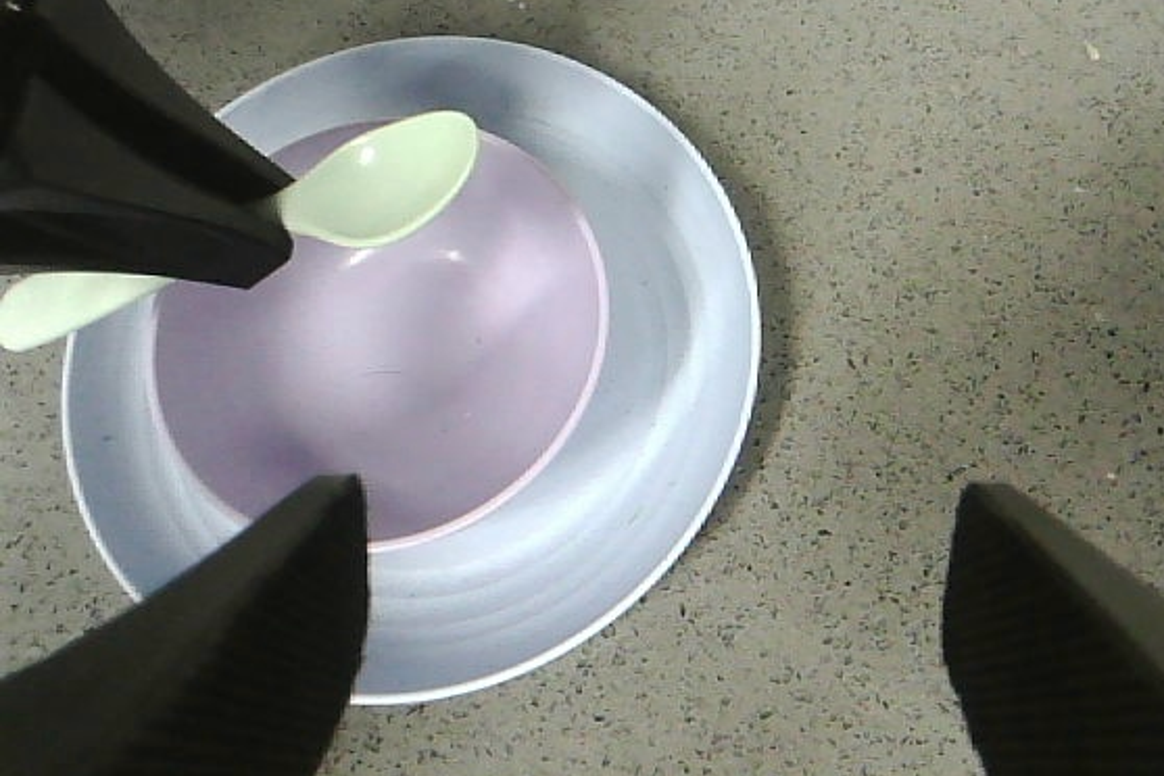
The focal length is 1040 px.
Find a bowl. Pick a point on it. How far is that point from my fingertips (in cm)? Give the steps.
Where the fingertips would meet: pixel (668, 553), depth ≈ 12.0 cm
Bowl: pixel (424, 366), depth ≈ 34.9 cm
Forward = object depth - fingertip depth = 34.9 - 12.0 = 22.9 cm
Right of the fingertips ≈ -8.2 cm
Down from the fingertips ≈ -0.6 cm
Total distance = √(forward² + right² + down²) = √(22.9² + (-8.2)² + (-0.6)²) = 24.3 cm
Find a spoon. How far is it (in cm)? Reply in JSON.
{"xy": [386, 182], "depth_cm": 26.5}
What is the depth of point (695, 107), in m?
0.398
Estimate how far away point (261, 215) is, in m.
0.260
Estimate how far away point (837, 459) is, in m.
0.342
